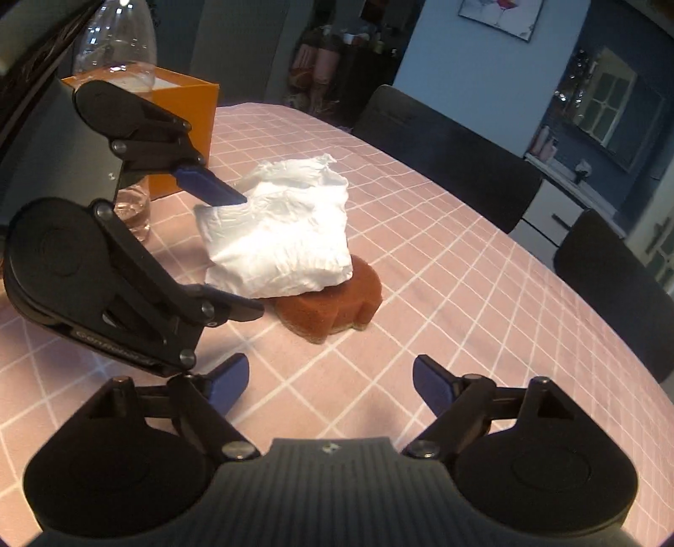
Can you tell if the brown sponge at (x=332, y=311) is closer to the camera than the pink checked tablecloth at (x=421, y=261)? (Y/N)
Y.

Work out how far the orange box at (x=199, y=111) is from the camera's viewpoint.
Roughly 25.8 centimeters.

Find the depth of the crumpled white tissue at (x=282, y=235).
20.0 centimeters, roughly.

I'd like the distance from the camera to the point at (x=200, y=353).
The camera is 18.5 centimeters from the point at (x=200, y=353).

